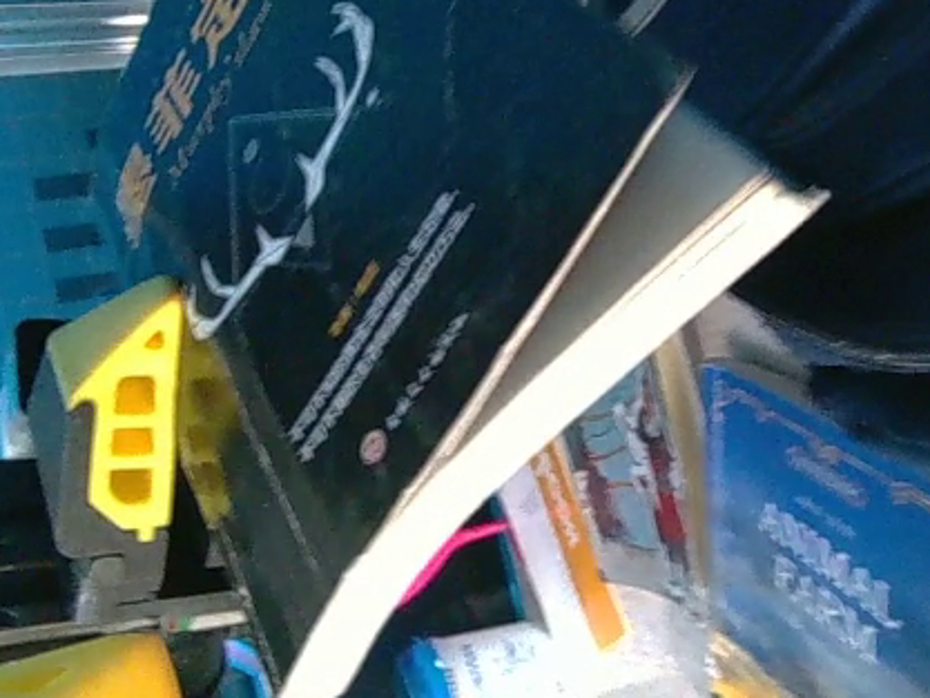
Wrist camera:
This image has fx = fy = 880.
Q: Would telling the robot to swing its gripper rightward in the camera frame send it away from it or toward it, with respect to the black book at pixel (x=364, y=212)?
A: away from it
Q: If the black book at pixel (x=364, y=212) slid straight toward the gripper, which way would it move across this image, right or left?
A: right
